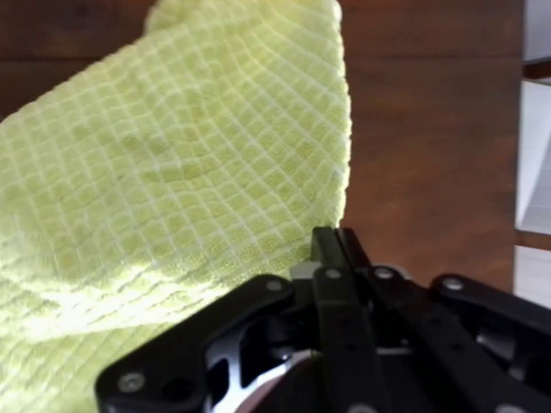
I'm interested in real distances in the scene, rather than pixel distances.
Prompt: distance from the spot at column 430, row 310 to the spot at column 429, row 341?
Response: about 1.3 centimetres

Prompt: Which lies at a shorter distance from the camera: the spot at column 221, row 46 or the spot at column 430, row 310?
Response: the spot at column 430, row 310

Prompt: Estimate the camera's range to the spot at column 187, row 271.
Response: about 17.7 centimetres

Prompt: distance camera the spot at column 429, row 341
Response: about 9.2 centimetres

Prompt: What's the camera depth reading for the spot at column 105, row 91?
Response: about 20.8 centimetres

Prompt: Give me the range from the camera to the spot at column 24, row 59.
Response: about 23.5 centimetres

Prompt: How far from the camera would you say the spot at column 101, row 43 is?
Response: about 25.4 centimetres

